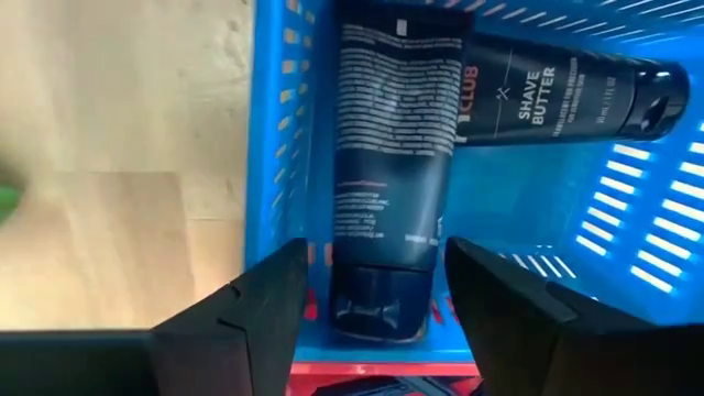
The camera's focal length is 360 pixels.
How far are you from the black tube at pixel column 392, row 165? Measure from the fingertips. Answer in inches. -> 1.2
